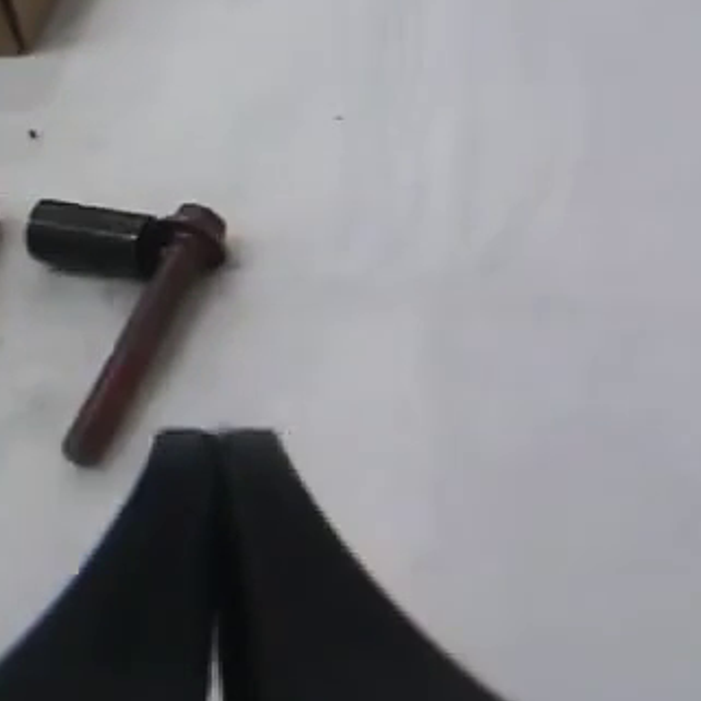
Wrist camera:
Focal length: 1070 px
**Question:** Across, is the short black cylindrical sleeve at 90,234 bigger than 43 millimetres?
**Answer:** no

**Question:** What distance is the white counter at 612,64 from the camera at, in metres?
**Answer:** Roughly 0.317 metres from the viewpoint.

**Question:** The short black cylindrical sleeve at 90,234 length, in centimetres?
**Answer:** About 3.7 centimetres, I think.

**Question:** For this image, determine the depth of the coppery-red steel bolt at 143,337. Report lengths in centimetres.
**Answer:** About 26.3 centimetres.

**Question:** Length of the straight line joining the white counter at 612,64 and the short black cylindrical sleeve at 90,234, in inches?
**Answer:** That's roughly 6.4 inches.

